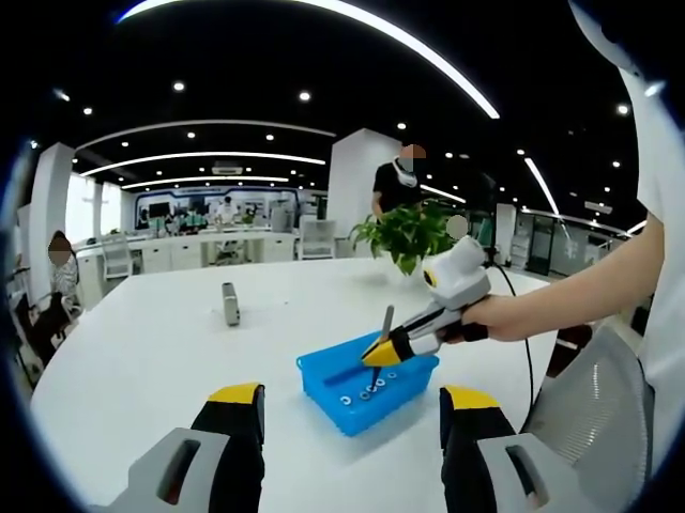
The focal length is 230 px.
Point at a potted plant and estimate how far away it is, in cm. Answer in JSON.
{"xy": [410, 234], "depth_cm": 69.3}
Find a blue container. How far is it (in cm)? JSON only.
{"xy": [334, 373], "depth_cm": 31.5}
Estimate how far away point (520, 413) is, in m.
0.220
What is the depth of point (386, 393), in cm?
22.7
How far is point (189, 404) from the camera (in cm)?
20.7
